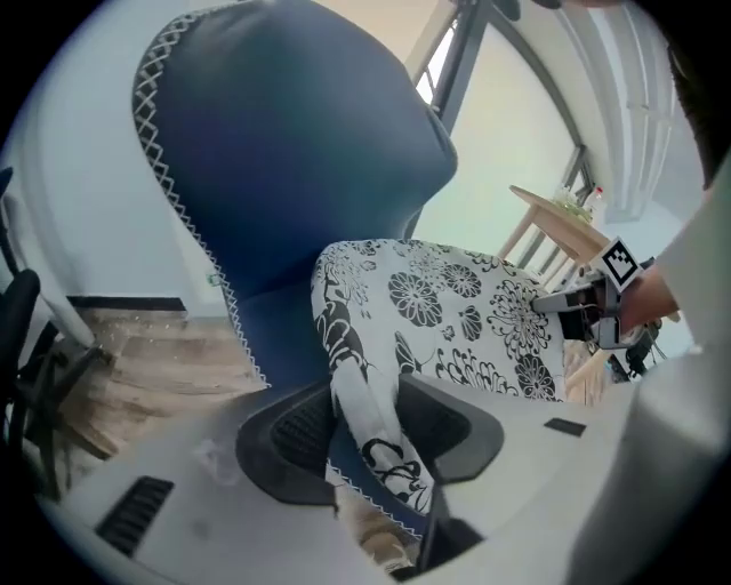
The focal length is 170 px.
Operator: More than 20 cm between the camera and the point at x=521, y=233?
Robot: Yep
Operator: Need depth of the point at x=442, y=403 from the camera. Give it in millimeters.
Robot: ~61 mm
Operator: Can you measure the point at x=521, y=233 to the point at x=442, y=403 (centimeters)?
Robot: ~88.4 cm
